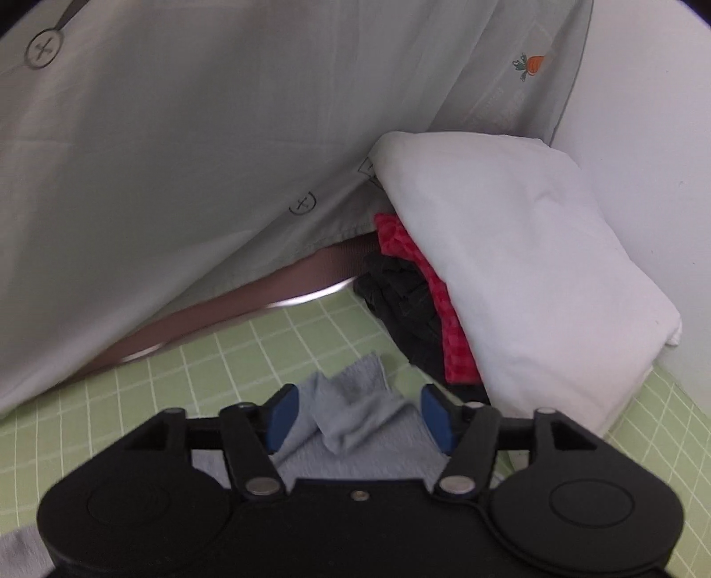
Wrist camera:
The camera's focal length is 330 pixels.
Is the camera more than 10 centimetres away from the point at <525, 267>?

yes

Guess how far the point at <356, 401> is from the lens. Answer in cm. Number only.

25.8

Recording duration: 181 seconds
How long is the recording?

The recording is 181 seconds long.

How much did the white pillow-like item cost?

Can't tell from the photo

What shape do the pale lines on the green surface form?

The pale lines form a grid of four-sided boxes.

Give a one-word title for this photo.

Laundry

